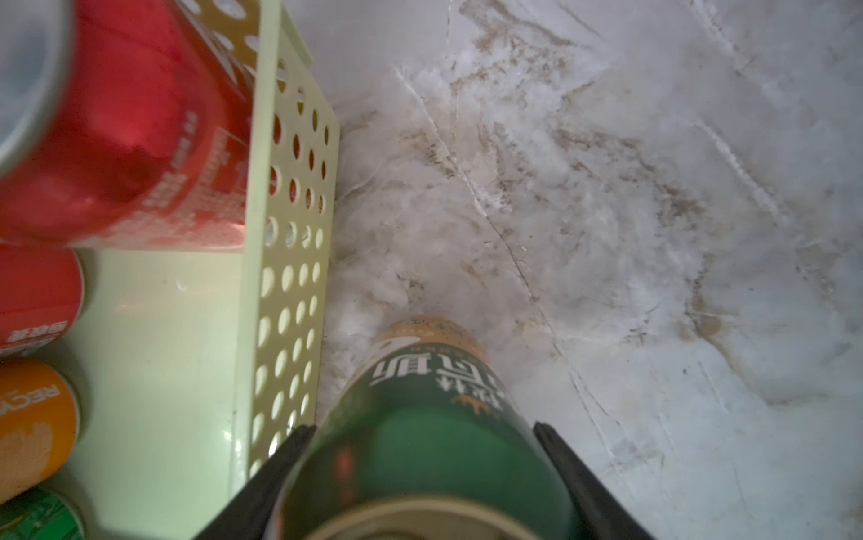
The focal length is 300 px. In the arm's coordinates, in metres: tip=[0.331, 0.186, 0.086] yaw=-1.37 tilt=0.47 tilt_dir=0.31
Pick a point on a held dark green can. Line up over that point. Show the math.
Held dark green can: pixel (420, 447)
Spot straight below the gripper: (434, 369)
Error right in the image ≈ 0.001 m
Error up in the image ≈ 0.019 m (measured parallel to the ground, though from here the point appears below the landing spot)
Image right, in the arm's axes = (cos(yaw), sin(yaw)) = (cos(-1.37), sin(-1.37)) = (0.199, -0.980)
Image up, in the arm's axes = (-sin(yaw), cos(yaw)) = (0.980, 0.199)
Move = error right · image right + error up · image up = 0.001 · (0.199, -0.980) + 0.019 · (0.980, 0.199) = (0.019, 0.003) m
Goal = tip + move = (0.331, 0.186) + (0.019, 0.003) = (0.350, 0.189) m
Length of the move = √(0.019² + 0.003²) = 0.019 m
Lined up already (within 0.02 m)? 0.019 < 0.02, so yes
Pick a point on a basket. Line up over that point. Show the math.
Basket: pixel (289, 290)
Spot straight below the gripper: (434, 369)
Error right in the image ≈ -0.049 m
Error up in the image ≈ 0.043 m
Image right, in the arm's axes = (cos(yaw), sin(yaw)) = (cos(-1.37), sin(-1.37)) = (0.199, -0.980)
Image up, in the arm's axes = (-sin(yaw), cos(yaw)) = (0.980, 0.199)
Move = error right · image right + error up · image up = -0.049 · (0.199, -0.980) + 0.043 · (0.980, 0.199) = (0.032, 0.057) m
Goal = tip + move = (0.331, 0.186) + (0.032, 0.057) = (0.363, 0.243) m
Length of the move = √(0.032² + 0.057²) = 0.065 m
Lined up already (within 0.02 m)? 0.065 ≥ 0.02, so no
